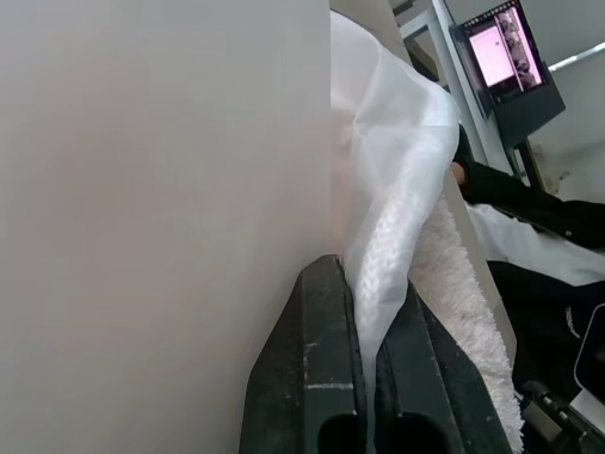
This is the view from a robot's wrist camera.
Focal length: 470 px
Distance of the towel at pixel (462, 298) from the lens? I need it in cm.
10 centimetres.

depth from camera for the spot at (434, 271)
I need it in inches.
4 inches.

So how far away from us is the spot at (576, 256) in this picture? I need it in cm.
90 centimetres.

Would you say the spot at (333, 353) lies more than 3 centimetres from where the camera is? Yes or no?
Yes.

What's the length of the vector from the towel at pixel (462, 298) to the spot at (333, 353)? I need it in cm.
5 centimetres.

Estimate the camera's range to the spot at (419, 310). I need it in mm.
69 millimetres.

